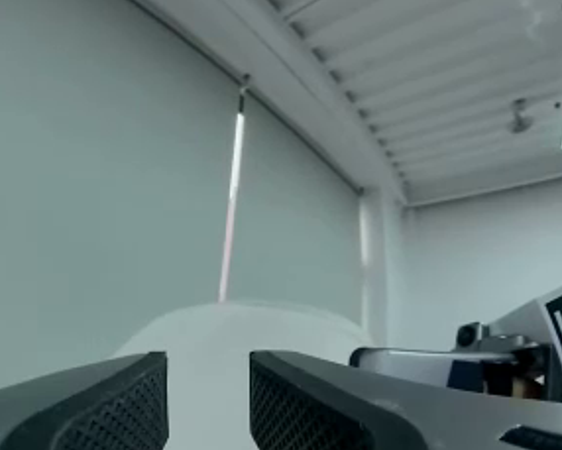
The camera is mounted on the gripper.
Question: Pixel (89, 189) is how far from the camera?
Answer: approximately 77.4 cm

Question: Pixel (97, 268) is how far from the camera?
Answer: approximately 76.8 cm

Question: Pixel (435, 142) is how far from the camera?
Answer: approximately 264.7 cm

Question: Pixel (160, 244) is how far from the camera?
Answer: approximately 97.8 cm

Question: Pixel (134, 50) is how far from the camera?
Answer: approximately 97.3 cm

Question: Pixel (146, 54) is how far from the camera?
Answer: approximately 102.4 cm

